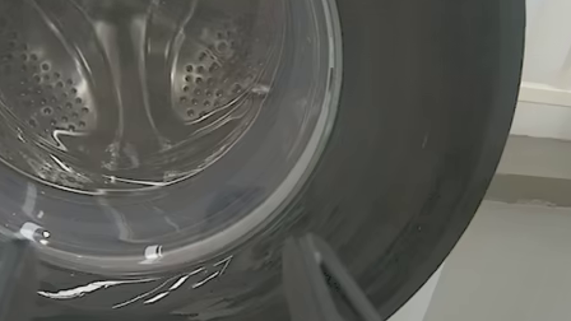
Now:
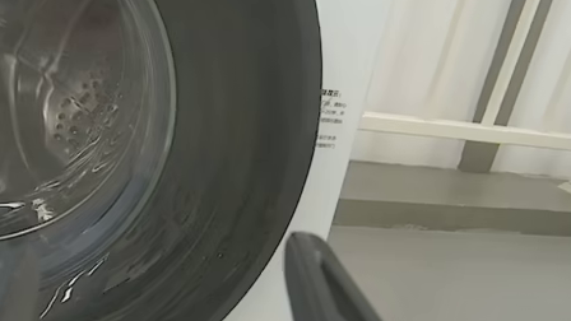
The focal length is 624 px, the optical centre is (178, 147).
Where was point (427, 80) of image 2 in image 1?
[563, 46]
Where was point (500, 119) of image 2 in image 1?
out of view
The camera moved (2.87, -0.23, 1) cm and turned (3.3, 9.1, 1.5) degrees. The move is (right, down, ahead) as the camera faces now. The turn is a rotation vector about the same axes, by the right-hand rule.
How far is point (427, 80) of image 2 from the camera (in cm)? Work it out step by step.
In image 1: (563, 46)
Lens distortion: small
Corrected for the turn = (563, 46) rotated by (-3.3, -9.1, -1.5) degrees = (433, 81)
Shift in x = 433 - 427 = 6 px, too small to triangulate
Estimated depth ~ 164.8 cm
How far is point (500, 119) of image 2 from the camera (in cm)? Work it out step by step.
In image 1: out of view, so can't triangulate
Estimated depth ~ 175.8 cm
